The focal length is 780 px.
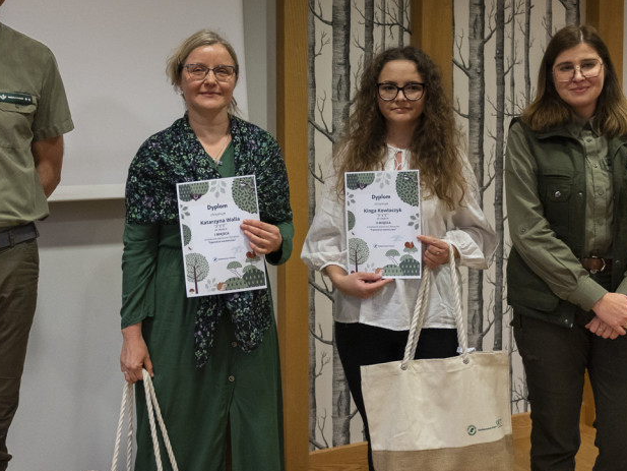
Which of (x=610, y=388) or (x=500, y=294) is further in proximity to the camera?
(x=500, y=294)

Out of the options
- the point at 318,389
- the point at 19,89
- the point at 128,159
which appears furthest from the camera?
the point at 318,389

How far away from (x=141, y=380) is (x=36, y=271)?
0.45 meters

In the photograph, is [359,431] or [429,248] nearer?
[429,248]

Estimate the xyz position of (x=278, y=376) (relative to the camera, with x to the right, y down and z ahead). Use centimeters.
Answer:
(-9, 38, 211)

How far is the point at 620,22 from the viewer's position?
3.60 metres

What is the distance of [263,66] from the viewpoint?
117 inches

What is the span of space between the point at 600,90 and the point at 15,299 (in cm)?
169

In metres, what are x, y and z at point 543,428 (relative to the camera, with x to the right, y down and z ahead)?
(0.65, 0.55, 2.22)

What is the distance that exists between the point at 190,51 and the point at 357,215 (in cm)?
60

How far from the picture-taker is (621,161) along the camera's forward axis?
2119 mm

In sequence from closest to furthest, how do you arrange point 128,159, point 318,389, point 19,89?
point 19,89 < point 128,159 < point 318,389

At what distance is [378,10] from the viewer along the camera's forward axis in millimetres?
3144

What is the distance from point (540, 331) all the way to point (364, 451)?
1.34 m

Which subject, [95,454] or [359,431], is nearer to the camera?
[95,454]

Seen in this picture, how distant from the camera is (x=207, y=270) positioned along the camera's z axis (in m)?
1.89

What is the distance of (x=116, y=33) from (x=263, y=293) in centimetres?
117

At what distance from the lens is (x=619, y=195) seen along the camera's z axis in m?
2.12

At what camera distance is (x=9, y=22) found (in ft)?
8.08

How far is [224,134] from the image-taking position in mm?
2006

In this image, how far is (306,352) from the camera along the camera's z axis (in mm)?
3034

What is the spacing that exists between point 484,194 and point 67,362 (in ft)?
6.30

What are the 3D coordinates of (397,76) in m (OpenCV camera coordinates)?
(0.22, -0.42, 2.07)
